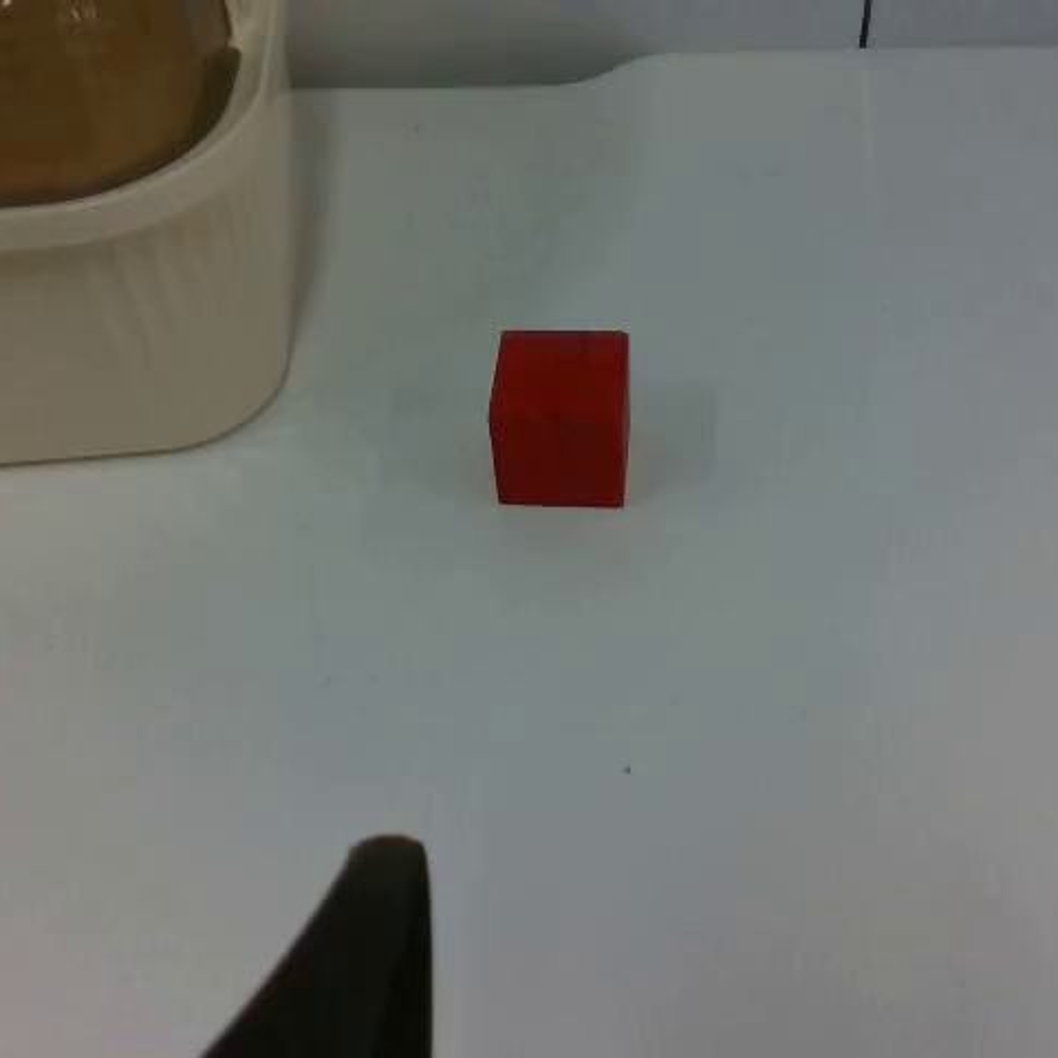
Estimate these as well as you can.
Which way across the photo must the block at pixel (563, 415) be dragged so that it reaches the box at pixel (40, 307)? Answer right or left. left
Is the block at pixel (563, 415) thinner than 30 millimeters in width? no
